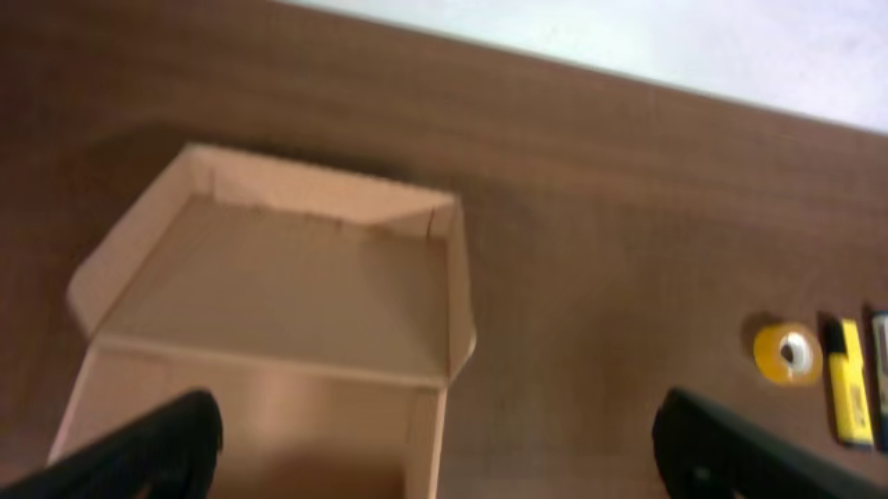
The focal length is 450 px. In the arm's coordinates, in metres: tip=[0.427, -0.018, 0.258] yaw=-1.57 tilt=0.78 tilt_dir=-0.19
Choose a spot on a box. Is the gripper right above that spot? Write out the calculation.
Box: pixel (269, 289)
Where the gripper would land: (378, 397)
Error right in the image ≈ -0.077 m
Error up in the image ≈ 0.068 m
Image right, in the arm's axes = (cos(yaw), sin(yaw)) = (cos(-1.57), sin(-1.57)) = (0.001, -1.000)
Image up, in the arm's axes = (-sin(yaw), cos(yaw)) = (1.000, 0.001)
Move = error right · image right + error up · image up = -0.077 · (0.001, -1.000) + 0.068 · (1.000, 0.001) = (0.068, 0.077) m
Goal = tip + move = (0.427, -0.018) + (0.068, 0.077) = (0.495, 0.059) m
Length of the move = √(0.068² + 0.077²) = 0.103 m
Lined up (within 0.02 m)? 0.103 ≥ 0.02, so no
